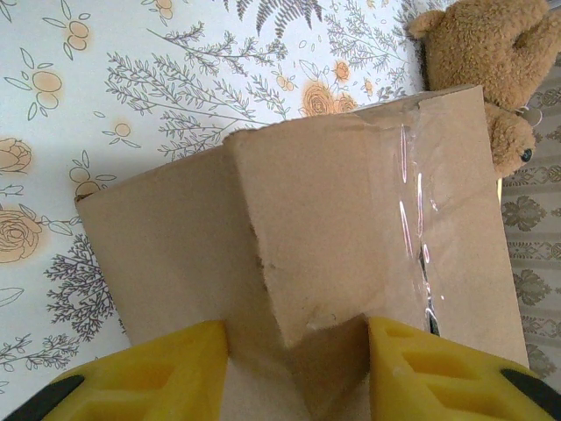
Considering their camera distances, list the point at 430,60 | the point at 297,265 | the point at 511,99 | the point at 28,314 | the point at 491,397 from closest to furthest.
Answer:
the point at 491,397 < the point at 297,265 < the point at 28,314 < the point at 511,99 < the point at 430,60

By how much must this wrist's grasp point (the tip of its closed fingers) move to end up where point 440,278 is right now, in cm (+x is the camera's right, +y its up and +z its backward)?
(5.7, 0.9, -3.4)

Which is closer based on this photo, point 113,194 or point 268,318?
point 268,318

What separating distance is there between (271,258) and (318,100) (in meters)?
0.27

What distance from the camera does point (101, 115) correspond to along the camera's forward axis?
0.20m

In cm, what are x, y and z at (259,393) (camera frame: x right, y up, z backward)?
(-0.7, -4.9, -9.1)

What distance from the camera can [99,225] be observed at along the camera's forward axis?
6.44 inches

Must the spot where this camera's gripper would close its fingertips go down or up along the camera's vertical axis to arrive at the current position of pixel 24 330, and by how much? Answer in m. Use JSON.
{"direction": "down", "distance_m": 0.026}

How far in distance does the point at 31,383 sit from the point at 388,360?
19.0 cm

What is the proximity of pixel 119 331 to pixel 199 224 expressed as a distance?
150 mm

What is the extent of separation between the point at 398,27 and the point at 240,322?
1.483 ft

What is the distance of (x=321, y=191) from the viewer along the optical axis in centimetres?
8.4

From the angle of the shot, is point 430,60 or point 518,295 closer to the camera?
point 430,60

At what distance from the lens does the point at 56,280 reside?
7.09 inches

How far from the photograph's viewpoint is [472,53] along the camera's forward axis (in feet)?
1.28

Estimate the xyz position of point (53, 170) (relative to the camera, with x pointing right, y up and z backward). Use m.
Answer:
(-0.124, 0.022, -0.182)

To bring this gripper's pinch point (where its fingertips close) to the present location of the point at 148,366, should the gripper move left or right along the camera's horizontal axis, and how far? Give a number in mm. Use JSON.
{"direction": "left", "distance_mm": 31}

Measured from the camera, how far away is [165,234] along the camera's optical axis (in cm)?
10.6

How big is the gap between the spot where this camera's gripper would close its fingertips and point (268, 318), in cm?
2.1

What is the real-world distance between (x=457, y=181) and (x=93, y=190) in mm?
187

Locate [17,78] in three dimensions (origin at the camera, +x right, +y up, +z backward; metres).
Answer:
(-0.136, 0.068, -0.174)

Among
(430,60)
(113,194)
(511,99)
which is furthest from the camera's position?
(430,60)

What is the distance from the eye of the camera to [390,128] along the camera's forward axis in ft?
0.35

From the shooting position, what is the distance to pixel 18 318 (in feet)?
0.56

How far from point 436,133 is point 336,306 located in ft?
0.26

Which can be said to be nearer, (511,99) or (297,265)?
(297,265)

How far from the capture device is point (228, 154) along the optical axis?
0.233 ft
